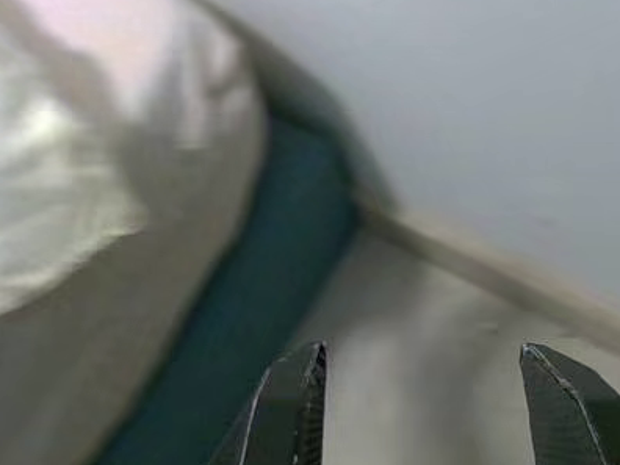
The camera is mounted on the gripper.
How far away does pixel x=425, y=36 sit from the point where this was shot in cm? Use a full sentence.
Pixel x=425, y=36 appears at a camera distance of 43.1cm.
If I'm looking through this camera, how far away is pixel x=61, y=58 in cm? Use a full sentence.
Pixel x=61, y=58 has a depth from the camera of 43.7cm.
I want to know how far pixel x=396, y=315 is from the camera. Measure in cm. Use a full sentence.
Measured from the camera, pixel x=396, y=315 is 77.0cm away.
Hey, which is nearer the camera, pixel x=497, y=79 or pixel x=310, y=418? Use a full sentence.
Out of pixel x=497, y=79 and pixel x=310, y=418, closest to the camera is pixel x=310, y=418.
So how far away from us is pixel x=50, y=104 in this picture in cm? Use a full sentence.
Judging by eye, pixel x=50, y=104 is 38.5cm from the camera.
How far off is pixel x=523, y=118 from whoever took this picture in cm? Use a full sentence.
Relative to the camera, pixel x=523, y=118 sits at a depth of 43.7cm.
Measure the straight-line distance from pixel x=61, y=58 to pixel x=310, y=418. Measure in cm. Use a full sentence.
The distance separating pixel x=61, y=58 and pixel x=310, y=418 is roughly 40.9cm.
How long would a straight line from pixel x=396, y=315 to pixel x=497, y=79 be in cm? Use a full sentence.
distance from pixel x=396, y=315 to pixel x=497, y=79 is roughly 40.5cm
